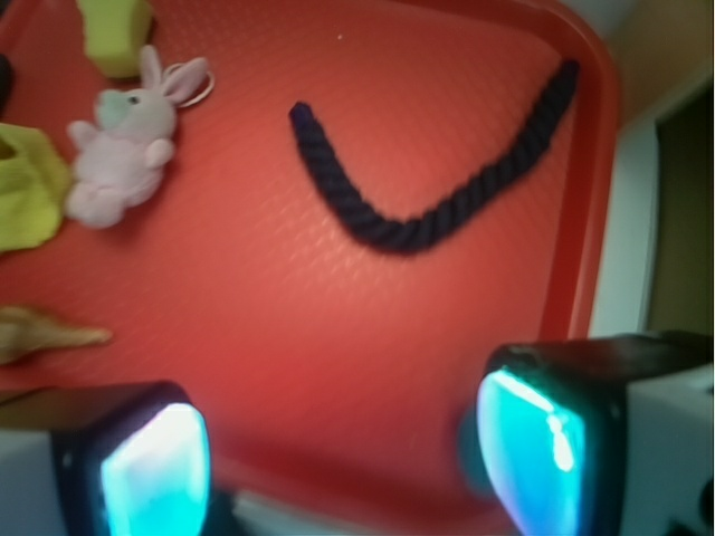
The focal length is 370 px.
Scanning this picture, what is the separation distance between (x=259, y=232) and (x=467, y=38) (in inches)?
7.20

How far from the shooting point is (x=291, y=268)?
21.1 cm

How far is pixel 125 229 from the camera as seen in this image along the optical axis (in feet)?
0.706

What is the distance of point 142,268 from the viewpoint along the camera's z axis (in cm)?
21.2

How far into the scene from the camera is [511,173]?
0.212m

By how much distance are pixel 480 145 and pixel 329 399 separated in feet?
0.568

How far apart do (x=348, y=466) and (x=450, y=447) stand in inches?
2.23

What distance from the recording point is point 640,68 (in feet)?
0.648

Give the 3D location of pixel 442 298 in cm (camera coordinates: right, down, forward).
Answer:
(5.8, 1.4, 20.7)

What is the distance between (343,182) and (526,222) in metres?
0.110

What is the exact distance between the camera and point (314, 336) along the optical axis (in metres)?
0.206

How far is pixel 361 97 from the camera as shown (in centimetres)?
22.4

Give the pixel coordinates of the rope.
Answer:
(419,222)

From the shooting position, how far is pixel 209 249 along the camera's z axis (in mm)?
213

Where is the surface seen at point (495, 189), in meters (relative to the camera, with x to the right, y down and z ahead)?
(0.090, -0.049, 0.211)
